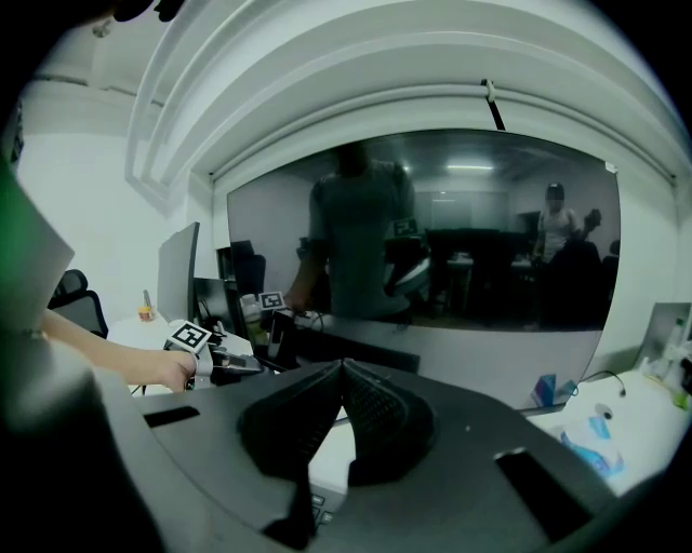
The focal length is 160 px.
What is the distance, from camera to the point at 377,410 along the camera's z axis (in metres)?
0.071

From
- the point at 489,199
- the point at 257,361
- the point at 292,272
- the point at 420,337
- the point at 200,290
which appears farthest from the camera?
the point at 200,290

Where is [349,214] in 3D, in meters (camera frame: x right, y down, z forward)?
(0.004, -0.070, 0.169)

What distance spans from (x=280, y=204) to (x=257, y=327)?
221 millimetres

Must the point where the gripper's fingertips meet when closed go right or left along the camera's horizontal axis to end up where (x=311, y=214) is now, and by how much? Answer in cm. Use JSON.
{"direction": "left", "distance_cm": 3.4}

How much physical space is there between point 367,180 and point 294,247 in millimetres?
120

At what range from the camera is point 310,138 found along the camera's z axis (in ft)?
1.993

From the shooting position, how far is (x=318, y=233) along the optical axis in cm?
18.9

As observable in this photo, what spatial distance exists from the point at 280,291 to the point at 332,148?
0.664 ft

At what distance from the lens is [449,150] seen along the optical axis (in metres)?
0.118

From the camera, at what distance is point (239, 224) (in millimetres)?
244

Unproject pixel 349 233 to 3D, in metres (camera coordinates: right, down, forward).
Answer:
(0.004, -0.050, 0.174)

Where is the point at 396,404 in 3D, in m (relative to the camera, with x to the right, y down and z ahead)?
(0.023, 0.056, 0.061)

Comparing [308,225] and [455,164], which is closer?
[455,164]

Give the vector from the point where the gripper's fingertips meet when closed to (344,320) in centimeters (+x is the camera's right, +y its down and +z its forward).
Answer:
(0.5, -0.2, 9.3)

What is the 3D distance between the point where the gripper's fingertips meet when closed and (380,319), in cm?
8.9

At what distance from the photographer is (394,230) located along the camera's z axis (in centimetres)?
15.6

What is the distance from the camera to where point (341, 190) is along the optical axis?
0.167 meters

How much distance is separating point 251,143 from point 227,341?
1.060 metres

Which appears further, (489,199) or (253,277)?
(253,277)

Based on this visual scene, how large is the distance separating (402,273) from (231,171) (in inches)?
51.12

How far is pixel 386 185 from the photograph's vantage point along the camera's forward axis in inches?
5.86

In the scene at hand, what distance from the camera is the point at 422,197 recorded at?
139mm

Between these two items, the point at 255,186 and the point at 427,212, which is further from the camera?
the point at 255,186

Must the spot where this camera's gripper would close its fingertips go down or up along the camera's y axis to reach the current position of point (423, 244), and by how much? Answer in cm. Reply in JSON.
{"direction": "up", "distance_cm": 8.7}

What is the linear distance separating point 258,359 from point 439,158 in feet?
1.400

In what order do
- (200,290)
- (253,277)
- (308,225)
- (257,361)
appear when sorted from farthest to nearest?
(200,290) → (257,361) → (253,277) → (308,225)
